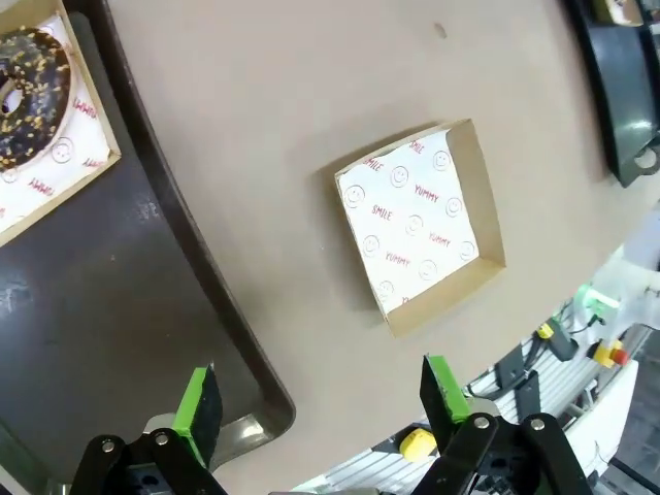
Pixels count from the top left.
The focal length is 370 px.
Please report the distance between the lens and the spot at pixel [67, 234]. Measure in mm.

216 millimeters, roughly.

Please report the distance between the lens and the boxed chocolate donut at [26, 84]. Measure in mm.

153 millimeters, roughly.

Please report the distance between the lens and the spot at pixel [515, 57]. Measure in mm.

315 millimeters, roughly.

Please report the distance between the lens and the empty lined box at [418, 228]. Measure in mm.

315 millimeters, roughly.

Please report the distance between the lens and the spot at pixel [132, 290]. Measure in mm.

241 millimeters, roughly.

